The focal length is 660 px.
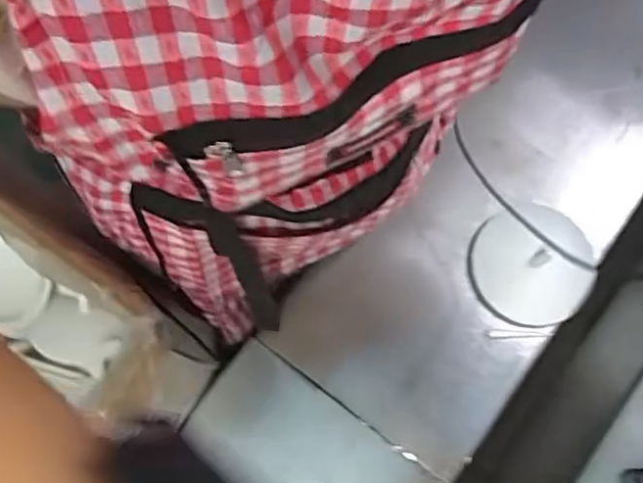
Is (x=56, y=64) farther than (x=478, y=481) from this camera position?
No

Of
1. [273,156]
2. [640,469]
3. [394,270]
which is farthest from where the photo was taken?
[394,270]

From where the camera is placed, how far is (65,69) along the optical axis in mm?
240

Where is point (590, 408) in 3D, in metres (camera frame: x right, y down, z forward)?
(0.252, 0.156, 0.615)

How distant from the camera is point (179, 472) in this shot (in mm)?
229

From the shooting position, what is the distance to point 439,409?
2.161ft

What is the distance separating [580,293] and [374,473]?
27.4 cm

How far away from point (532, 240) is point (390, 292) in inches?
6.04

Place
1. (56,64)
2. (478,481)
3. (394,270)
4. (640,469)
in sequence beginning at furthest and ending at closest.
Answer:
(394,270) → (478,481) → (640,469) → (56,64)

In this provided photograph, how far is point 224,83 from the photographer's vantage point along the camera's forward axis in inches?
10.23

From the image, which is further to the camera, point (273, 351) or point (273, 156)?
point (273, 351)

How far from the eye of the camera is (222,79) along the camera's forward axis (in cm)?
25.9

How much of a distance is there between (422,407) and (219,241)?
0.317 m

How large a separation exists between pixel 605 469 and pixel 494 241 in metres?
0.270

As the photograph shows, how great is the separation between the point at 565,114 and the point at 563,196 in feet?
0.309

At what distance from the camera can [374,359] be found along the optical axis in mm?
677

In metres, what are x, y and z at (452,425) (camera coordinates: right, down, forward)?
(0.130, 0.183, 0.653)

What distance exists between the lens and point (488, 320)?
2.206 feet

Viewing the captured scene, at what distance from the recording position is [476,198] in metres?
0.699

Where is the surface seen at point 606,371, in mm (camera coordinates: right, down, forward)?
(273, 125, 629)

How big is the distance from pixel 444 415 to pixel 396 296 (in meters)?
0.130

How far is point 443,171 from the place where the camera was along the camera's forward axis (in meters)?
0.710

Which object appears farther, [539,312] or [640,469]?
[539,312]
